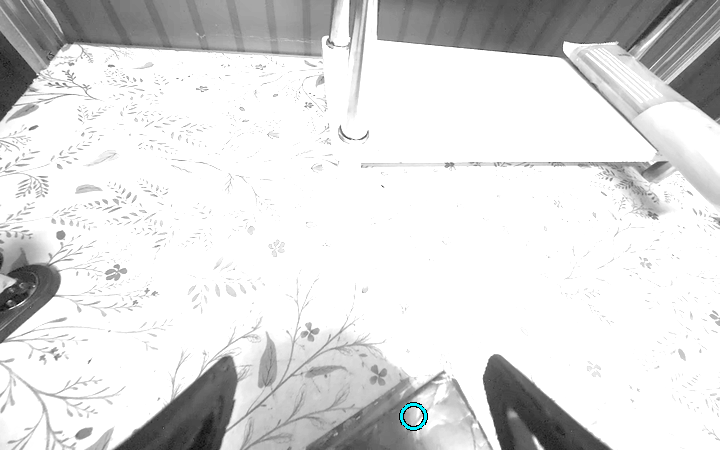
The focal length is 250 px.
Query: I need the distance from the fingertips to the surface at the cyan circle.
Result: 53 millimetres.
